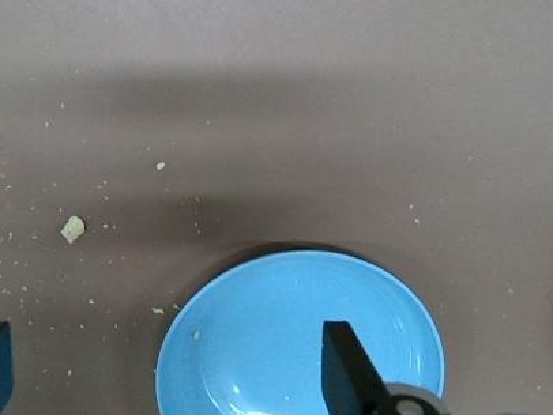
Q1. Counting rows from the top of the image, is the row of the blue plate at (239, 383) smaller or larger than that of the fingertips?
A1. larger

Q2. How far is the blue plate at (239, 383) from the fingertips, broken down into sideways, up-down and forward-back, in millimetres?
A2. 37 millimetres right, 137 millimetres down, 205 millimetres forward

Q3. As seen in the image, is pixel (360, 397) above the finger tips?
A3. no

